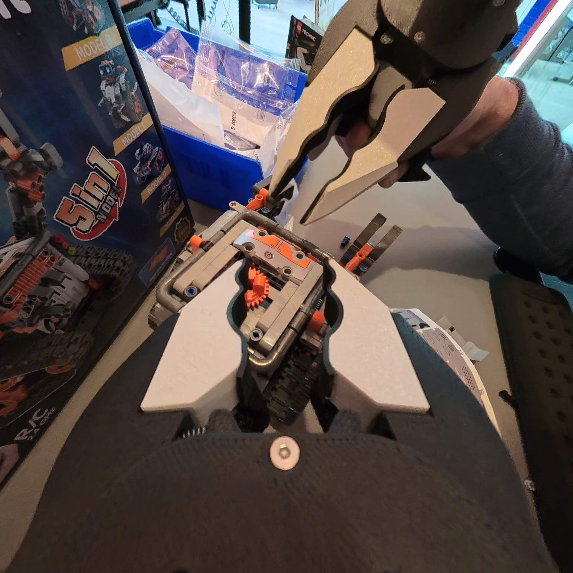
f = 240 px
(1) State how much farther from the camera point 290,11 is than point 374,117. Say it as you would aloud.
Solution: three hundred forty-seven centimetres
(2) State how much farther from the camera point 540,164 is than point 291,292. Say it as you would aloud.
Solution: seven centimetres
(3) State how much farther from the camera point 439,346 is than point 342,104. Say it as you would aloud.
Solution: ten centimetres
(4) depth of point 474,93
Say it as you would aloud.
Solution: thirteen centimetres
